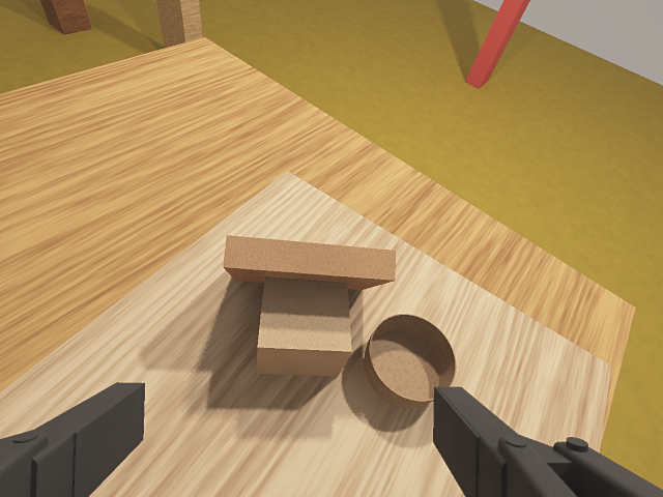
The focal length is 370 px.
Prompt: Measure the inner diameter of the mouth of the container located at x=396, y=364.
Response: 0.079 m

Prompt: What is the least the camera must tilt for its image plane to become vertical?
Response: 51 degrees

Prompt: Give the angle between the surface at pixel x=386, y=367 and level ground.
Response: 0 degrees

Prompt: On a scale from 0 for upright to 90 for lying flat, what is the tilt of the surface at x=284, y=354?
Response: 0 degrees

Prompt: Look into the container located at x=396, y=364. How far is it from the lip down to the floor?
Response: 0.029 m

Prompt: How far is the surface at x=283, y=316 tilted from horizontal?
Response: 0 degrees

